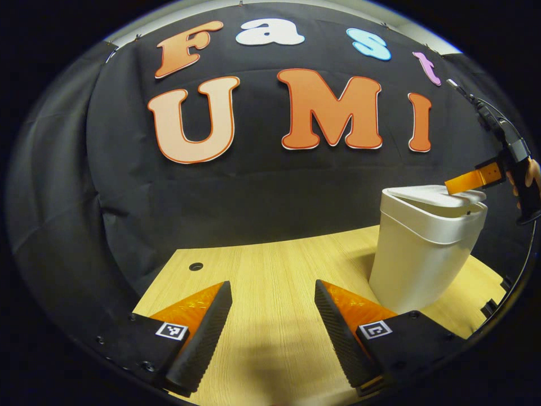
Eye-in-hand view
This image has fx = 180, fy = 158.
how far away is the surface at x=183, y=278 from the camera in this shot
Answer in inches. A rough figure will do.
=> I'd say 20 in.
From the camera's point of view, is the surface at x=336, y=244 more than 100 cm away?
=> No.
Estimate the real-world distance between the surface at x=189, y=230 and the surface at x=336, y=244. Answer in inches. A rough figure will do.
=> They're about 22 in apart.
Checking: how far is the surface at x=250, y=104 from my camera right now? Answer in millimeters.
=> Roughly 448 mm.
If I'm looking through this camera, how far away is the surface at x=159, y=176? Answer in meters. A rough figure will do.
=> The camera is 0.52 m from the surface at x=159, y=176.
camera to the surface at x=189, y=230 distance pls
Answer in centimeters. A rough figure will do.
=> I'd say 62 cm.
